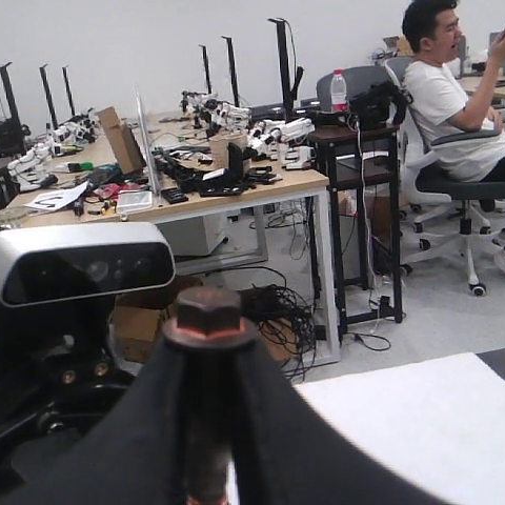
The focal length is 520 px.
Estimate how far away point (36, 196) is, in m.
2.094
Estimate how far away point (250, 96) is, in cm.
440.4
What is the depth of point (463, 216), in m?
2.562
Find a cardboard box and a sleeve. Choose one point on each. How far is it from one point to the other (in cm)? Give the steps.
Cardboard box: at (123, 142), depth ≈ 213.6 cm
Sleeve: at (439, 100), depth ≈ 212.1 cm
Difference in the image plane ≈ 130.0 cm
Depth difference = 213.6 - 212.1 = 1.5 cm
Distance = √(difference in the image plane² + depth difference²) = √(130.0² + 1.5²) = 130.0 cm
